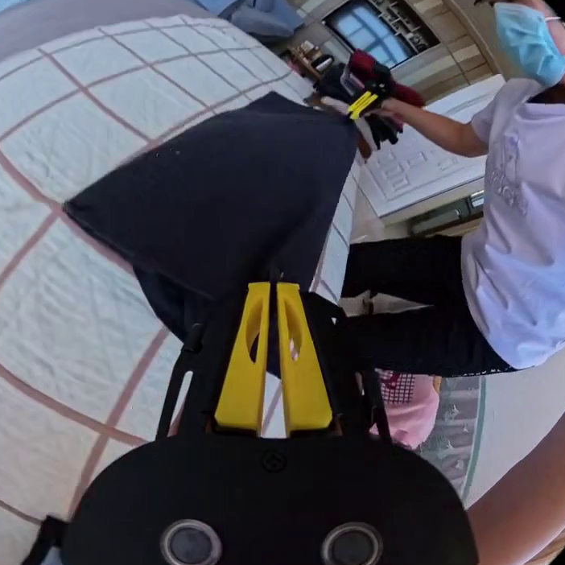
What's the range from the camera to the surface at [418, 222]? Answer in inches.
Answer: Roughly 119.5 in
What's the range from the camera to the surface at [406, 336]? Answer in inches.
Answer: Roughly 18.5 in
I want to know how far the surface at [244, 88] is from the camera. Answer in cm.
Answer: Roughly 43.3 cm
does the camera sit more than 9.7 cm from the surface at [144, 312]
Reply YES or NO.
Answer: YES
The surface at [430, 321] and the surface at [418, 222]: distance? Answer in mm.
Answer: Roughly 3267 mm
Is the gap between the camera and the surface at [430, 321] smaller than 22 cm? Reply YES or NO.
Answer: NO
